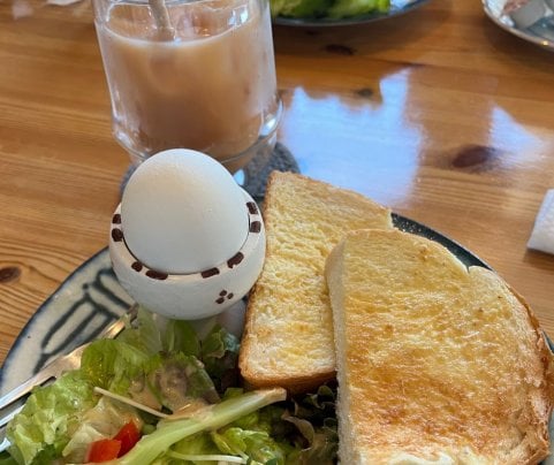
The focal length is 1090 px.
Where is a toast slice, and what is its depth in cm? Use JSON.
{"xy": [298, 282], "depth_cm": 43.5}
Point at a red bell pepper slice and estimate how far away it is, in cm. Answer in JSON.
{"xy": [104, 450], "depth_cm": 37.2}
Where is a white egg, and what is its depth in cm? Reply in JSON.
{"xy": [183, 213], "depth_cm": 37.2}
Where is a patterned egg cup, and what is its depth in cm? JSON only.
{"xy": [194, 284], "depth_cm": 38.0}
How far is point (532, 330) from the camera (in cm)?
40.8
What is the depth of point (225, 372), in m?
0.41
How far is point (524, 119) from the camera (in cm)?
55.2
